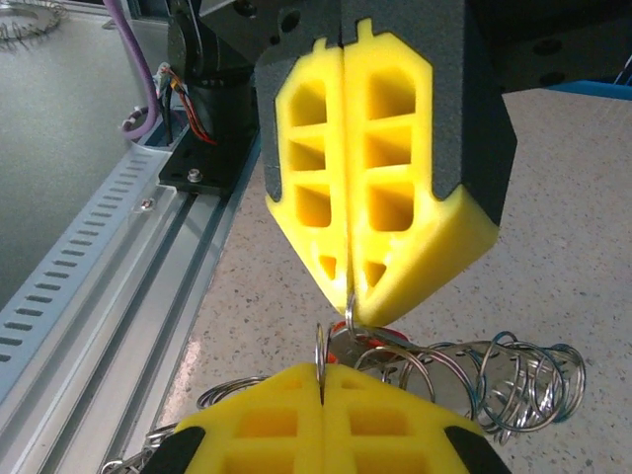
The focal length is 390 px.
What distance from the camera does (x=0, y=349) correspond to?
0.24 metres

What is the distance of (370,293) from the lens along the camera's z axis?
8.7 cm

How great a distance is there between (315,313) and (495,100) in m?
0.21

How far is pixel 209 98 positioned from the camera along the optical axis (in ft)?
1.17

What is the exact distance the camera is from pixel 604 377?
264 millimetres

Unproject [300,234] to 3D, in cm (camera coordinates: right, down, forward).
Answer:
(-0.4, -0.2, 9.6)

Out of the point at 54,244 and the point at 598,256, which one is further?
the point at 598,256

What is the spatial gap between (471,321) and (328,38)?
253 mm

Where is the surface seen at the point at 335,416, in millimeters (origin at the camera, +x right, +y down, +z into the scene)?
(3, 30, 66)

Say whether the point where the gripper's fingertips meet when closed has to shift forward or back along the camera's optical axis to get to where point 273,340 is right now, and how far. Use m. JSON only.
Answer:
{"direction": "forward", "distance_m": 0.171}

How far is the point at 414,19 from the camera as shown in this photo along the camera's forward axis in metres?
0.07

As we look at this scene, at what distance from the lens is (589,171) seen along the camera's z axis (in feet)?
1.43

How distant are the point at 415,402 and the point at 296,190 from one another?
54 mm

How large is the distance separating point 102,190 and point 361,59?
34.0 centimetres

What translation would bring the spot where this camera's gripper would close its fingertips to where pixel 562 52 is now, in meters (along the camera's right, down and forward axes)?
(0.062, -0.083, 0.006)

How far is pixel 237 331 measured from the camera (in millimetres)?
267

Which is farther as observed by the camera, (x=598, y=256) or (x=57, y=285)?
(x=598, y=256)

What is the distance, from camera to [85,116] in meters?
0.43

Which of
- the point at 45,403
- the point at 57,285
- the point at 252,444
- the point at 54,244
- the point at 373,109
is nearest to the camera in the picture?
the point at 252,444

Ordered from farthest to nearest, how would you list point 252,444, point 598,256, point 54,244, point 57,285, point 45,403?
1. point 598,256
2. point 54,244
3. point 57,285
4. point 45,403
5. point 252,444

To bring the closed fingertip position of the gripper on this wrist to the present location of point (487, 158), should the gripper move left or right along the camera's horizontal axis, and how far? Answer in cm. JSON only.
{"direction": "right", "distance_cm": 3.6}

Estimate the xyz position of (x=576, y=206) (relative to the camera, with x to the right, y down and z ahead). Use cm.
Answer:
(26.4, -3.5, 39.0)

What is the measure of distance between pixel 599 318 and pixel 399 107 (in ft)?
1.00

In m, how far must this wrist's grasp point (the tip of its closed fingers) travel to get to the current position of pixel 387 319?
0.02

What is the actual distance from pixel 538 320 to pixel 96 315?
323 millimetres

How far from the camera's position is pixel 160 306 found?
0.901ft

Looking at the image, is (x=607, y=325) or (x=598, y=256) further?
(x=598, y=256)
